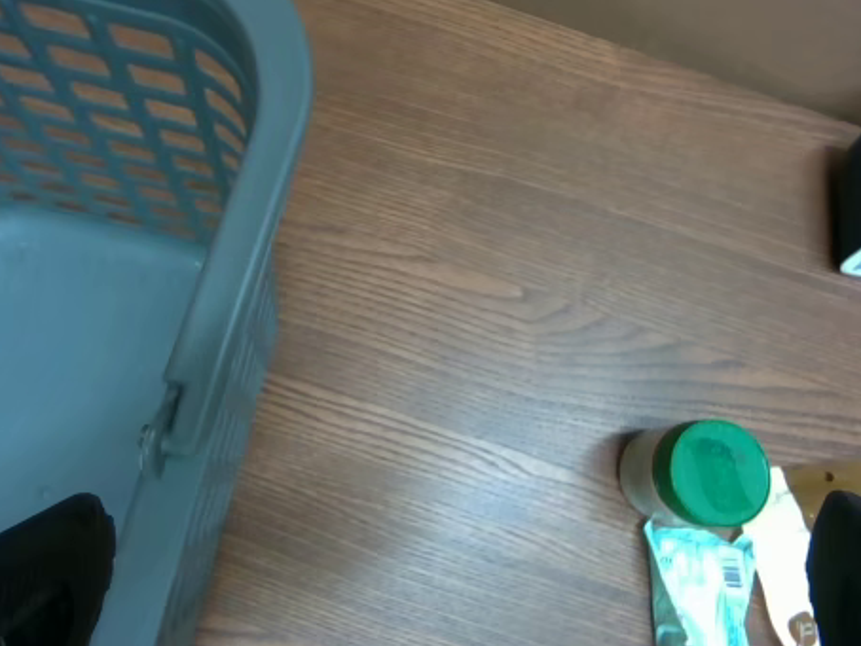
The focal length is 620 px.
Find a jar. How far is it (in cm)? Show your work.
Location: (693, 465)
Edges: (621, 473), (769, 473)
Apparent span = 769 - 621 = 148 px
Real span: about 9.7 cm
Depth = focal length * real span / apparent span = 620 * 9.7 / 148 = 40.6 cm
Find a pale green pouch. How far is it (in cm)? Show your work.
Location: (700, 565)
Edges: (651, 586), (751, 586)
Apparent span = 751 - 651 = 100 px
Real span: about 6.7 cm
Depth = focal length * real span / apparent span = 620 * 6.7 / 100 = 41.5 cm
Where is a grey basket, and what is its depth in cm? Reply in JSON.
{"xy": [61, 179], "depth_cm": 38.0}
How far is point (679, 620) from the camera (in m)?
0.407
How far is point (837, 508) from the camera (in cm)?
8.9
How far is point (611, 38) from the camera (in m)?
0.557
